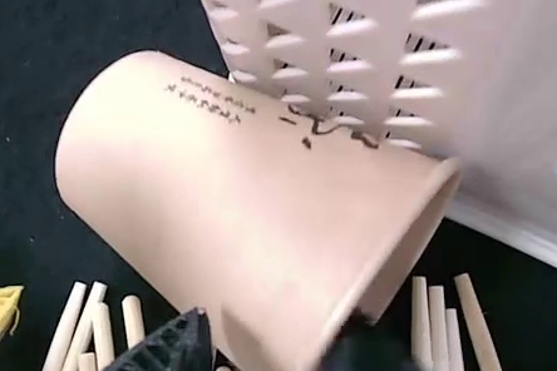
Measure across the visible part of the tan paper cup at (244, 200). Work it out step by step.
True size ≈ 10.5 cm
Endpoints: (88, 87), (387, 305)
Size in pixels = √((387 - 88)² + (305 - 87)²) = 370 px
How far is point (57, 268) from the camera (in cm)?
19.5
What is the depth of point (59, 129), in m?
0.205
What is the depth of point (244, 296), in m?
0.125
